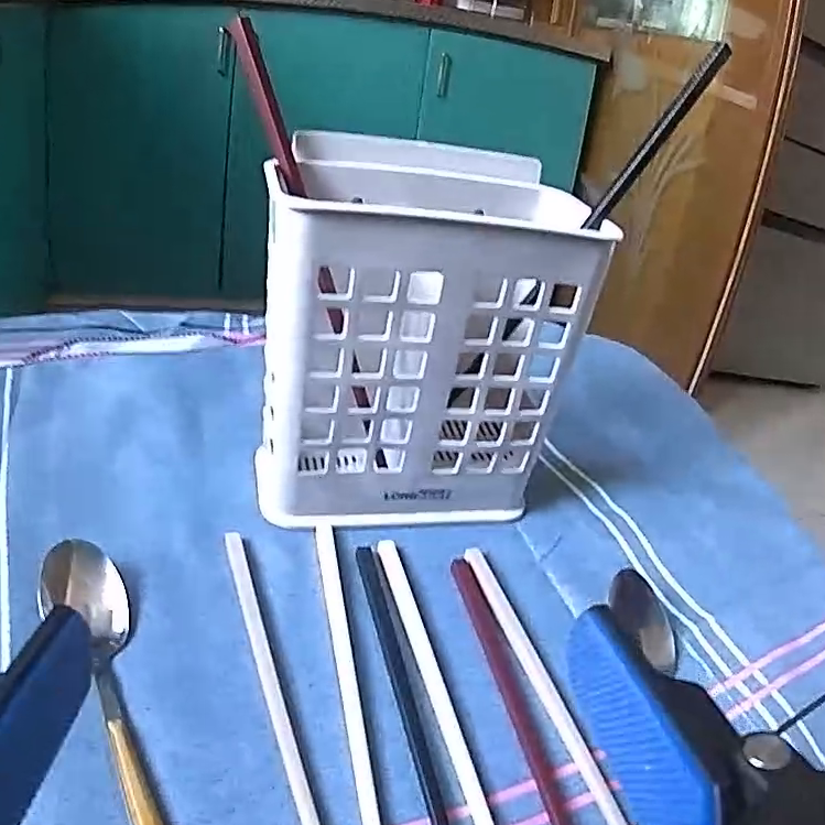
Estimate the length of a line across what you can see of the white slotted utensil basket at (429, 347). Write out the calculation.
Actual size ≈ 13.4 cm
Edge pixels: (265, 344), (574, 355)
Size in pixels = sqrt((574 - 265)^2 + (355 - 344)^2) = 309 px
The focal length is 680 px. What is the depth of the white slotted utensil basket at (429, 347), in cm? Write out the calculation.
Distance from the camera = focal length * actual size / size in pixels = 680 * 13.4 / 309 = 29.5 cm
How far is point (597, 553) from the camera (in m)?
0.324
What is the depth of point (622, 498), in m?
0.361
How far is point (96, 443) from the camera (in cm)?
35.1
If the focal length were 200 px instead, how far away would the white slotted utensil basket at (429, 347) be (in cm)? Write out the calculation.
Distance from the camera = focal length * actual size / size in pixels = 200 * 13.4 / 309 = 8.7 cm
